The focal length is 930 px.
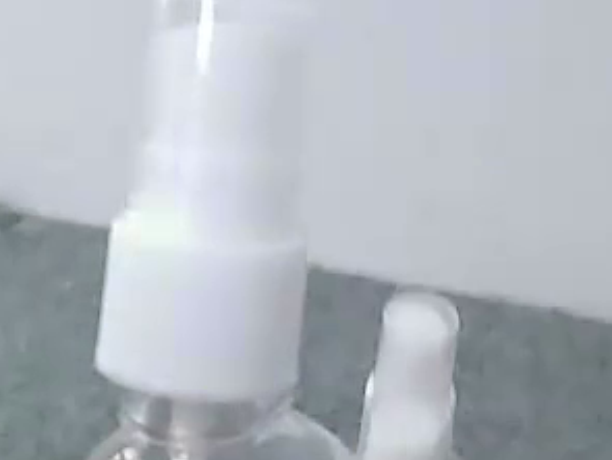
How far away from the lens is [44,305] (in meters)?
0.549

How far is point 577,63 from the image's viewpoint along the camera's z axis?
1.571 feet

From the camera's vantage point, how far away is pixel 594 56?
0.475 metres

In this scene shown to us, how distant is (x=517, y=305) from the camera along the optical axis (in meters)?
0.556

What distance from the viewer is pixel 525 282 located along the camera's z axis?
555 millimetres

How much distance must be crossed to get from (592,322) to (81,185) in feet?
1.116

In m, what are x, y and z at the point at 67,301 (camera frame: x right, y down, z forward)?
(-0.143, 0.043, 0.553)

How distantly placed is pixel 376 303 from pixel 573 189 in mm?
127

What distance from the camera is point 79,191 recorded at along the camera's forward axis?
639mm

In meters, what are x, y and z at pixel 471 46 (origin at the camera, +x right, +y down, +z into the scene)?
(0.084, -0.092, 0.492)

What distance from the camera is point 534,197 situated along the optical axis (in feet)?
1.737

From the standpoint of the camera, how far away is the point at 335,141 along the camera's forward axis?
1.812ft

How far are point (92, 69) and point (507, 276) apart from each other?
281 millimetres

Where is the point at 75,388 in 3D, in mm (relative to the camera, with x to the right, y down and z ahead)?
(-122, 83, 483)

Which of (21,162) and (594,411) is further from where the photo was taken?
(21,162)

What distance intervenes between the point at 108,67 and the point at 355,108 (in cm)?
15.7

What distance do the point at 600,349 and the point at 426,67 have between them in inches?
6.99

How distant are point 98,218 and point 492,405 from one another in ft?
1.012

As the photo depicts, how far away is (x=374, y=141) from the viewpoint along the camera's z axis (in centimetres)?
54.3
